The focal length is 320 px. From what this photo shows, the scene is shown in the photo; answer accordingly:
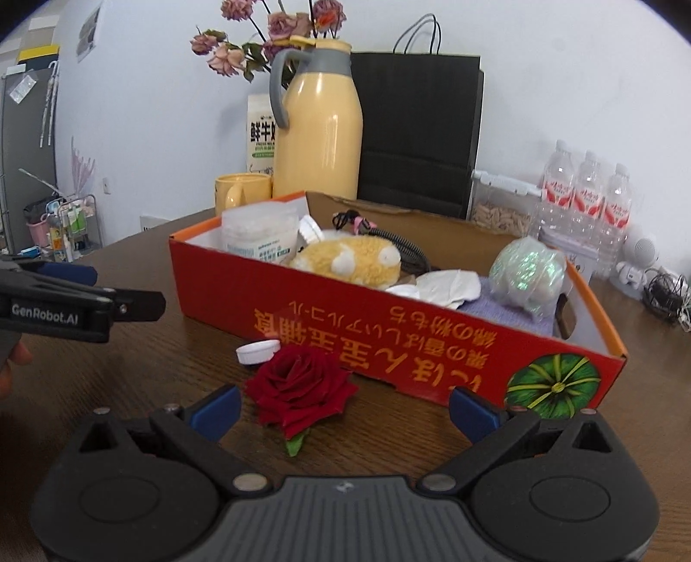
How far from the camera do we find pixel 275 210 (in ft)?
0.841

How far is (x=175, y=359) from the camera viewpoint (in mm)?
208

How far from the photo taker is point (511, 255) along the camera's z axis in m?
0.219

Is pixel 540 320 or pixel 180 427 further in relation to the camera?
pixel 540 320

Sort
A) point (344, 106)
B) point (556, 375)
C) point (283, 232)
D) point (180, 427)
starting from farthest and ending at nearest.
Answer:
1. point (344, 106)
2. point (283, 232)
3. point (556, 375)
4. point (180, 427)

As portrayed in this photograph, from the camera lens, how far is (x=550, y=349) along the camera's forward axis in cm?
14.5

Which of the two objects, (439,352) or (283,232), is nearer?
(439,352)

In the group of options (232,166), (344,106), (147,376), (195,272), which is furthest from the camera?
(232,166)

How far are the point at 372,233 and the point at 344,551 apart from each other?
28.5cm

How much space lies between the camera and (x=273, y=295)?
0.654ft

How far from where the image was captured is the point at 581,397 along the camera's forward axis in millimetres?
148

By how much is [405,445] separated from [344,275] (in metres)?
0.132

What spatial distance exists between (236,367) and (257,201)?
34.1cm

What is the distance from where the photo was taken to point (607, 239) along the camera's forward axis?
1.396 ft

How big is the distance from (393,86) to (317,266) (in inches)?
16.80

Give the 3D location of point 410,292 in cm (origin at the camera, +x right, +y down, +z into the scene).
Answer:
(5.4, -1.7, 26.3)

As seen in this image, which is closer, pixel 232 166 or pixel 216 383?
pixel 216 383

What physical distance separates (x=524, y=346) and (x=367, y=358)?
0.093 m

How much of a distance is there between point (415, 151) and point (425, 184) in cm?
6.0

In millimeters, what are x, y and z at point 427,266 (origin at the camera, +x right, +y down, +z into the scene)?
(81, -45, 312)

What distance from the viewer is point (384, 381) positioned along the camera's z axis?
0.209 m

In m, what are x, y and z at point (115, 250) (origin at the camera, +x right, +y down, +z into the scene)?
(-0.343, -0.091, 0.383)

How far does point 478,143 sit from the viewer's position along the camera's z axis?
483mm
